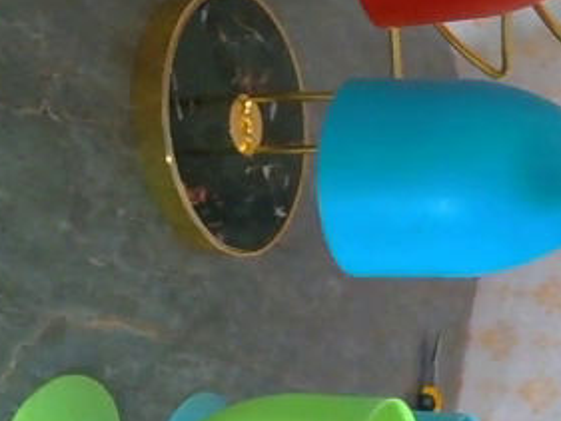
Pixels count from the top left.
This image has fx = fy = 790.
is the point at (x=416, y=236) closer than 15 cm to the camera Nope
